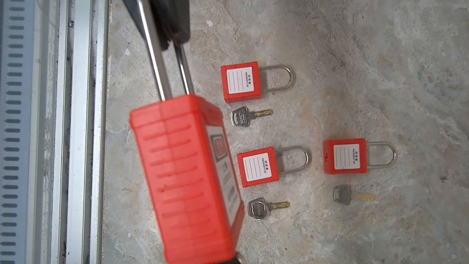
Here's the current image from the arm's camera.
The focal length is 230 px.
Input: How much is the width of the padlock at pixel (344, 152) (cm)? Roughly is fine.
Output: around 4 cm
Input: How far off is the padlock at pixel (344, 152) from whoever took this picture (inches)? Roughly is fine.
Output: around 11 in
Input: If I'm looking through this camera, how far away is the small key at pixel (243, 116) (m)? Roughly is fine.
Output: around 0.30 m
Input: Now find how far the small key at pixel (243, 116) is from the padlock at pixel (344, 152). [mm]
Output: around 130 mm
